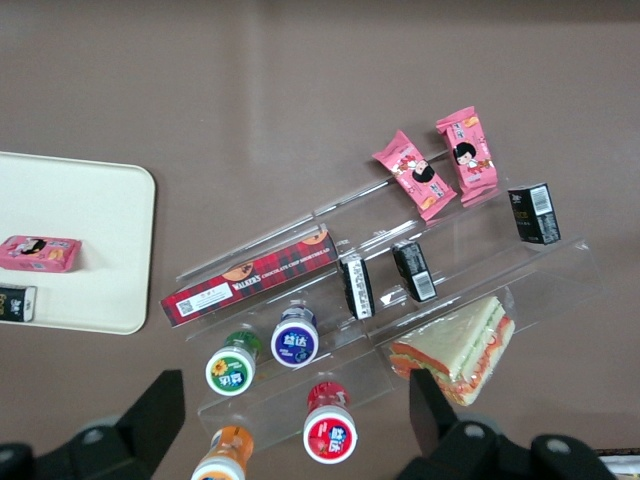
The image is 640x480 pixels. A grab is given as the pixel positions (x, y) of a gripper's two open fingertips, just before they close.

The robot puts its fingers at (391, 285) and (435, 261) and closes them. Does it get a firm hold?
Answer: Yes

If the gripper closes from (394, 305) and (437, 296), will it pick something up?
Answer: No

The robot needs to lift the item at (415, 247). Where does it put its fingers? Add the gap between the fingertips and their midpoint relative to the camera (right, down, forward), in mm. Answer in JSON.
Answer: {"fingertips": [[392, 277], [429, 262]], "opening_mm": 51, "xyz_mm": [112, 38, 498]}

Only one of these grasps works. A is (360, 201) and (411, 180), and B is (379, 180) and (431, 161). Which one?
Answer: B

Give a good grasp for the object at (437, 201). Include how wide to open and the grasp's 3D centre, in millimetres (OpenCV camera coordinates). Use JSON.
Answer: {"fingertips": [[389, 193], [432, 163]], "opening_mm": 77, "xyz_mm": [127, -91, 565]}

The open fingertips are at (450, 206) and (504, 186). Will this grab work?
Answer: No

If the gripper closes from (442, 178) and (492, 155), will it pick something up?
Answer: Yes

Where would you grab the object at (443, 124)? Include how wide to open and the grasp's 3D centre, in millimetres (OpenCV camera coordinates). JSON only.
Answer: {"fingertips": [[438, 168], [489, 145]], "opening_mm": 83, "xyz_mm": [205, -123, 563]}

